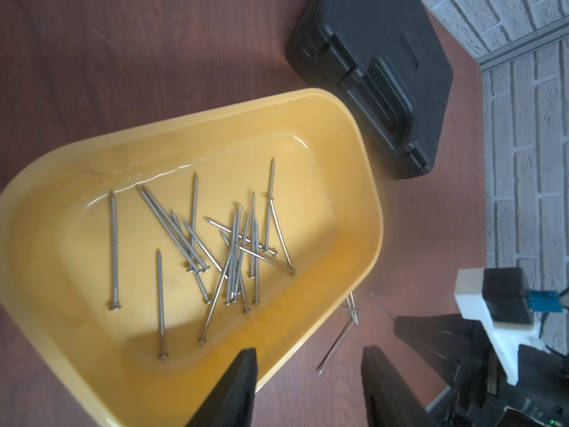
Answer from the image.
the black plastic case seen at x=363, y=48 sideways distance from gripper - 5.2 centimetres right.
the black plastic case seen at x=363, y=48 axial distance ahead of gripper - 21.9 centimetres.
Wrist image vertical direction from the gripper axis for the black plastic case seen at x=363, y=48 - Up.
